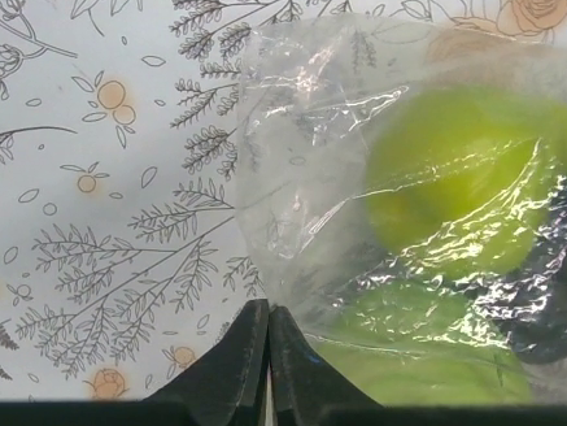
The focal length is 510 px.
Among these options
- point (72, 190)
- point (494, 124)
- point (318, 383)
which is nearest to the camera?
point (318, 383)

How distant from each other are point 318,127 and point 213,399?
172 mm

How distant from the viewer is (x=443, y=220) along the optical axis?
8.74 inches

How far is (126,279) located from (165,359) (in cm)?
4.6

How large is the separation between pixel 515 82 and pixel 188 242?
0.165 meters

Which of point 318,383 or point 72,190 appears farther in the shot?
point 72,190

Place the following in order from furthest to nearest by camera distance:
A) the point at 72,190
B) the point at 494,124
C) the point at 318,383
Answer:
the point at 72,190
the point at 494,124
the point at 318,383

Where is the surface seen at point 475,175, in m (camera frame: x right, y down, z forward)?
(0.081, -0.015, 0.218)

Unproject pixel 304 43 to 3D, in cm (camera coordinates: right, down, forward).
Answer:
(0.9, -7.3, 22.6)

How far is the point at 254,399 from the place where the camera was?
0.077 m

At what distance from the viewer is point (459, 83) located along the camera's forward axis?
0.228 meters

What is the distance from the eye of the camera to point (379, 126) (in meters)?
0.228

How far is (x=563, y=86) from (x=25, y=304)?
27.4cm

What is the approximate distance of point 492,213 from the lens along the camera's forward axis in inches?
8.71

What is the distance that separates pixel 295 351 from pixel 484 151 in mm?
152

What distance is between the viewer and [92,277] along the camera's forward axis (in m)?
0.247

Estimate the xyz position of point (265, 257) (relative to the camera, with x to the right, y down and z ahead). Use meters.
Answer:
(-0.009, 0.022, 0.245)

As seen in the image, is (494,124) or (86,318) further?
(86,318)

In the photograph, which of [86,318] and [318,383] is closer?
[318,383]

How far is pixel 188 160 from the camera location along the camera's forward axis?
0.236 meters

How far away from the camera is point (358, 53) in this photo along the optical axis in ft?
0.745

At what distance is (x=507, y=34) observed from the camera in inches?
8.92

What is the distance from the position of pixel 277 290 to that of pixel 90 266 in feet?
0.303
